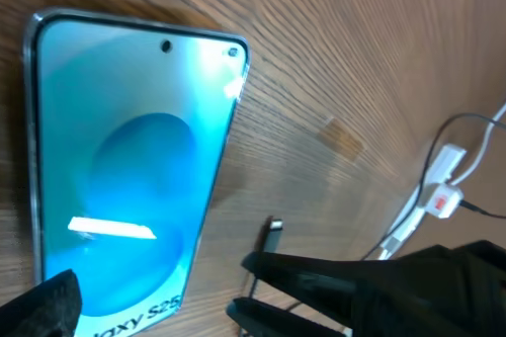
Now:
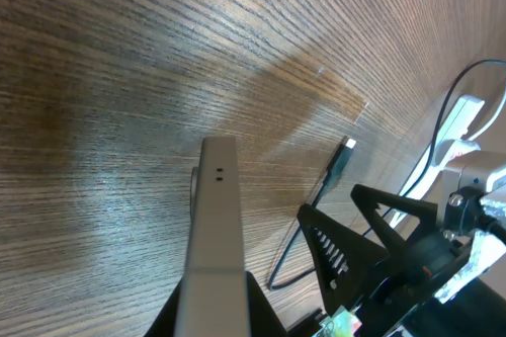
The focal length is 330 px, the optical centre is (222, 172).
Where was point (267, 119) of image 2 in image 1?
[284, 158]
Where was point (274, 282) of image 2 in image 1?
hidden
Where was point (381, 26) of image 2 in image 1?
[380, 83]
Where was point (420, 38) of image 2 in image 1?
[412, 94]
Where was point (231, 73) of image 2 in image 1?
[261, 118]
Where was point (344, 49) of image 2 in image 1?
[350, 101]
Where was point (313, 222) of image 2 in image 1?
moved
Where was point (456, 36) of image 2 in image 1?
[442, 92]
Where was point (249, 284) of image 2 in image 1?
on the gripper
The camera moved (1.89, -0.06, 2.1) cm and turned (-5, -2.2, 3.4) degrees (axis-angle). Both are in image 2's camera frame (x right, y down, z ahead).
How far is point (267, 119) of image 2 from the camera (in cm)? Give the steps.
Match in image 1: (284, 158)
Lens distortion: small
Corrected for the turn = (284, 158) rotated by (5, 2.2, -3.4) degrees = (296, 125)
Parallax in x = 296 − 267 = 29 px
Pixels from centre = 296 − 222 = 74 px
Depth = (focal length × move right − pixels from centre × move ahead) ÷ parallax = (330 × 1.89 − 74 × 2.1) ÷ 29 = (623.7 − 155.4) ÷ 29 = 468.3 ÷ 29 = 16.1 cm
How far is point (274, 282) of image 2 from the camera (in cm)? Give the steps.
Match in image 1: hidden, so can't triangulate
Depth ≈ 32.5 cm
